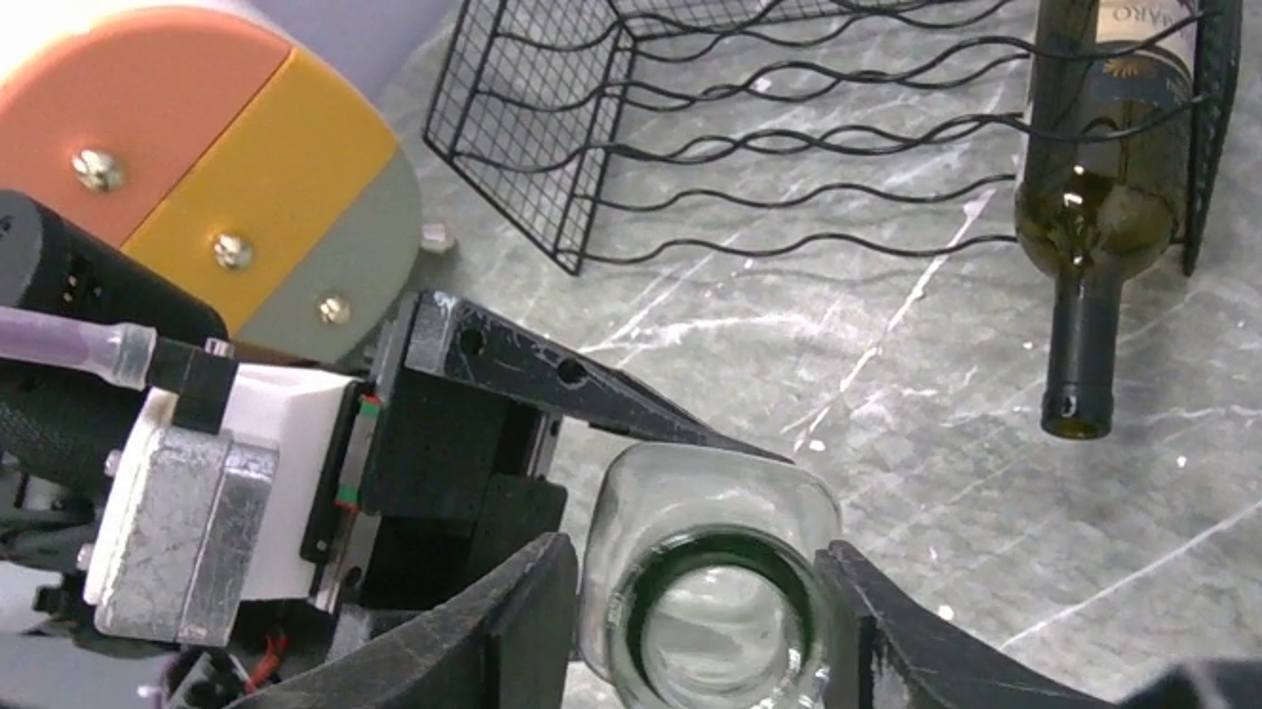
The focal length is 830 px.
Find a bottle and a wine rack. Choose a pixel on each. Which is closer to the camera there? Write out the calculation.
Bottle: at (1101, 191), depth ~ 36.8 cm
Wine rack: at (586, 84), depth ~ 60.7 cm
Depths: 36.8 < 60.7
Closer: bottle
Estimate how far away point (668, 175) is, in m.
0.553
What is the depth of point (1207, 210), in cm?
38.2
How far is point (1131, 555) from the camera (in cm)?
38.2
